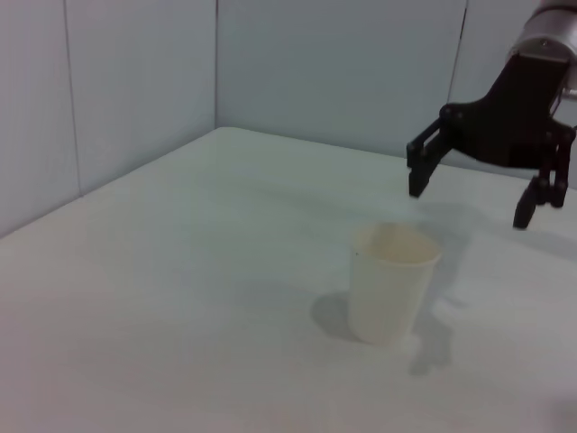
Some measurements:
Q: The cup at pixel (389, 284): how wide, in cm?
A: Roughly 5.9 centimetres.
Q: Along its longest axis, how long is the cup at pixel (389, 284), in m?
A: Roughly 0.102 metres.
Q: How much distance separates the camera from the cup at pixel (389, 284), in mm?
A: Roughly 402 millimetres.
